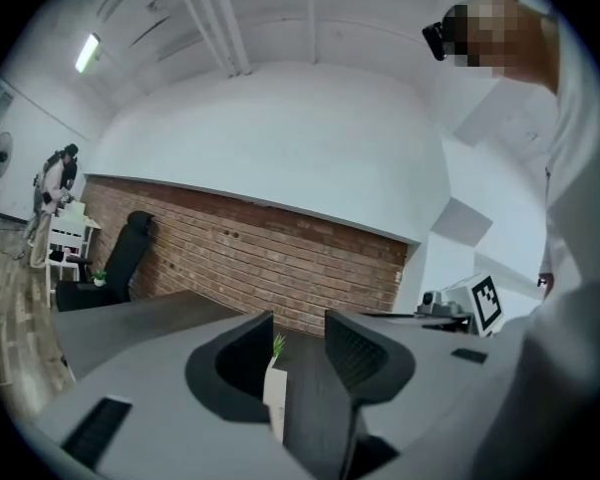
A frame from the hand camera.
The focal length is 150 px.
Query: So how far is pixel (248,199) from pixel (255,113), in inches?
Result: 27.6 in
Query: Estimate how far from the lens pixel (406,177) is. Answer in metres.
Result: 0.745 m
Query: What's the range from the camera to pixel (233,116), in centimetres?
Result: 89.6 cm
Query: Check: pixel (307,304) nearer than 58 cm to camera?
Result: no
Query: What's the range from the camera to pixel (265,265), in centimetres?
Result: 86.9 cm
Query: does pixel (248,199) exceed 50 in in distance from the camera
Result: no
